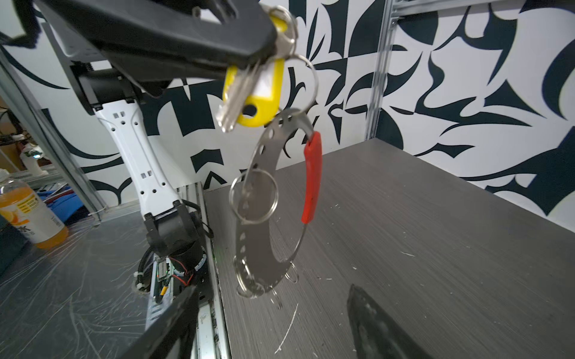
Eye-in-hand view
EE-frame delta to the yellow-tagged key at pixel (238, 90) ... left 1.2 cm; up 8.2 cm; forward 2.2 cm
